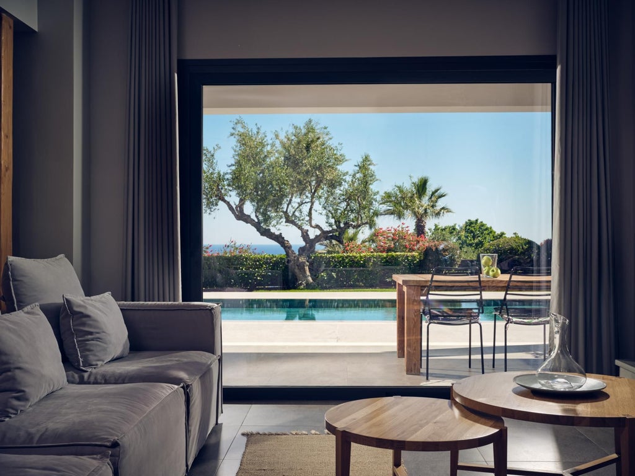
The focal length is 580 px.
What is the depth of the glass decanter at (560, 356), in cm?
230.1
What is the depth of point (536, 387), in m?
2.29
